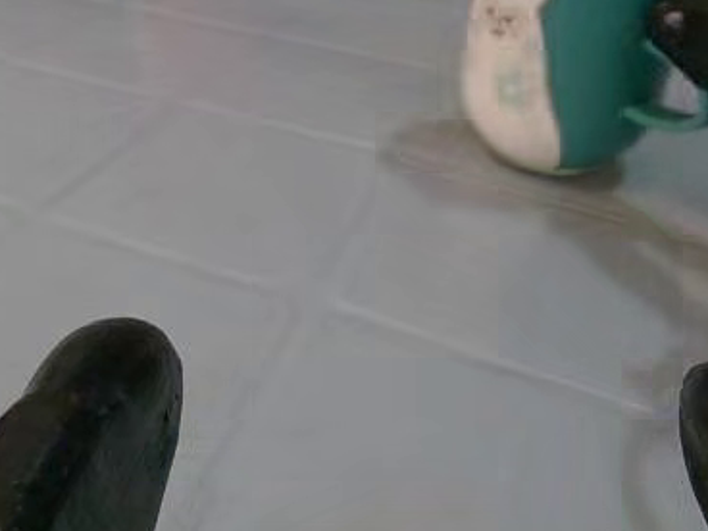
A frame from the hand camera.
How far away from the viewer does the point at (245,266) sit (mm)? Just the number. 241
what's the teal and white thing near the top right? a mug with a handle
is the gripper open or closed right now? it's open, with its fingers spread well apart.
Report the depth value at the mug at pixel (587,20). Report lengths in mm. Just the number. 259
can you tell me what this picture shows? a teal and white mug near the top right on a pale tiled surface, with dark gripper fingers at the bottom corners.
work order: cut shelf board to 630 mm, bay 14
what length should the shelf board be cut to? 630 mm
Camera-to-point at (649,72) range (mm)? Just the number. 272
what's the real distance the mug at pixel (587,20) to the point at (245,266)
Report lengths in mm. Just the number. 137
